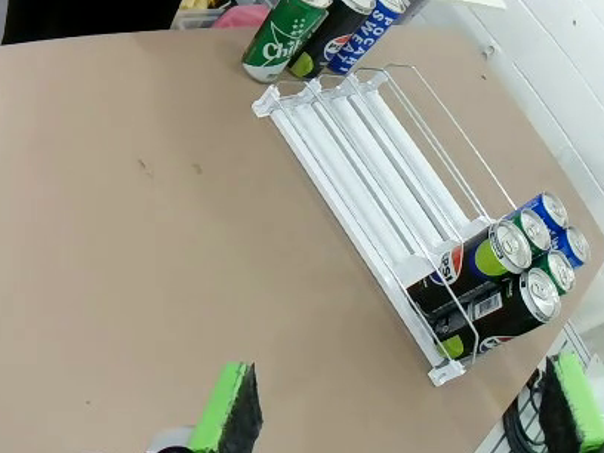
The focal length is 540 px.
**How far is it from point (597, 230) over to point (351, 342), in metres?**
about 0.749 metres

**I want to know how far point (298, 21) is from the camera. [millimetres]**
about 554 millimetres

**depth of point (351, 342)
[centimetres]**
about 51.8 centimetres

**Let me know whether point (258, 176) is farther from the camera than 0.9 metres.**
nope

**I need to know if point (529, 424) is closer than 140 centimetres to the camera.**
yep

